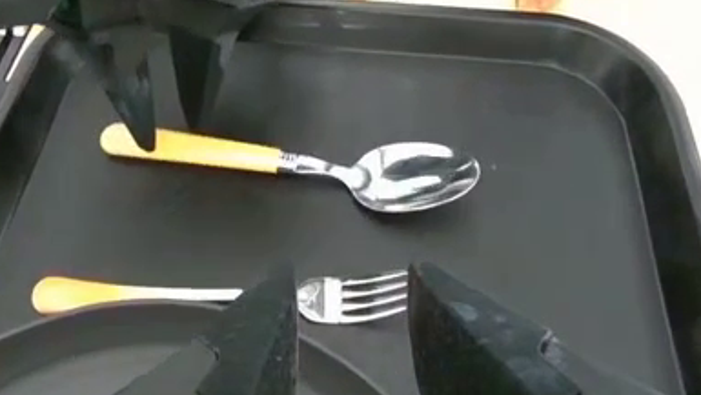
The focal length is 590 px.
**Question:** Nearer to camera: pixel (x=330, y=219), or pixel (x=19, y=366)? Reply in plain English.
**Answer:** I'd say pixel (x=19, y=366).

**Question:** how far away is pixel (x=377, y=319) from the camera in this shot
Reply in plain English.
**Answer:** Estimated at 265 millimetres.

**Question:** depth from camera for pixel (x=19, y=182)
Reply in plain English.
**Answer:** Approximately 287 millimetres.

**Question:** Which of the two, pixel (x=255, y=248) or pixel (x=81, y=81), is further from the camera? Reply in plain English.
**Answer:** It would be pixel (x=81, y=81).

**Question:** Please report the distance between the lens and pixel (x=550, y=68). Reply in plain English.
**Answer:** I'd say 349 millimetres.

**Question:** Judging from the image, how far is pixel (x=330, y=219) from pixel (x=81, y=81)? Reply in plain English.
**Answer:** Around 170 millimetres, point to point.

